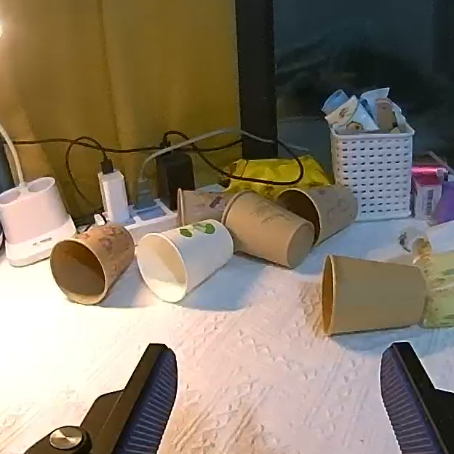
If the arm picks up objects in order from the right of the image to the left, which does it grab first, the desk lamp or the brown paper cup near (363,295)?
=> the brown paper cup
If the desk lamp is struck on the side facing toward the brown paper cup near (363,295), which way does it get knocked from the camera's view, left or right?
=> left
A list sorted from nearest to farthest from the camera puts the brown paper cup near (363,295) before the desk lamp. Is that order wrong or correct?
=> correct
